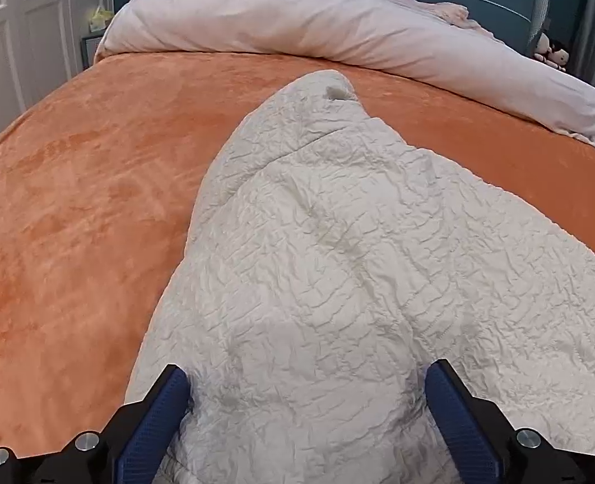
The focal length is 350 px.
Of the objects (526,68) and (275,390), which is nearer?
(275,390)

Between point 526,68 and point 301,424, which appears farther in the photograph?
point 526,68

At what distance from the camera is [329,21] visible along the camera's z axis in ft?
2.409

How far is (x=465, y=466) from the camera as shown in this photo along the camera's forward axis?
0.069m

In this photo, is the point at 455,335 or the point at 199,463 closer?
the point at 199,463

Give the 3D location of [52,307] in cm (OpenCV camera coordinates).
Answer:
(-20.6, 4.9, 23.5)

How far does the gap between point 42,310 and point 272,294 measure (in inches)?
8.92

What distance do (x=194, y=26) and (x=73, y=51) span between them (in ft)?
3.670

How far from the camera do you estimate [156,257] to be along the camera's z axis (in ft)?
0.947

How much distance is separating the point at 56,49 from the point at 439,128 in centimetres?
170.8

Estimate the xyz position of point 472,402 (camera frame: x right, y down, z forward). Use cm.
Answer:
(5.0, 4.4, 8.1)

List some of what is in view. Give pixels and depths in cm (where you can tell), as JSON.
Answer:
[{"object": "white crinkled garment", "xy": [336, 261]}, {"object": "pink duvet", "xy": [331, 26], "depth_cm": 73.9}, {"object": "orange bedspread", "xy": [23, 239], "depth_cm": 28.4}]

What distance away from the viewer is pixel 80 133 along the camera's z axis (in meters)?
0.451

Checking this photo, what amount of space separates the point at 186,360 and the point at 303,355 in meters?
0.047

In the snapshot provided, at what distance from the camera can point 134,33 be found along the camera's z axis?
0.781 meters

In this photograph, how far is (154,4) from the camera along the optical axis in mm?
752

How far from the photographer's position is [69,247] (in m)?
0.286

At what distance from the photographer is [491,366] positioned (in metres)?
0.122
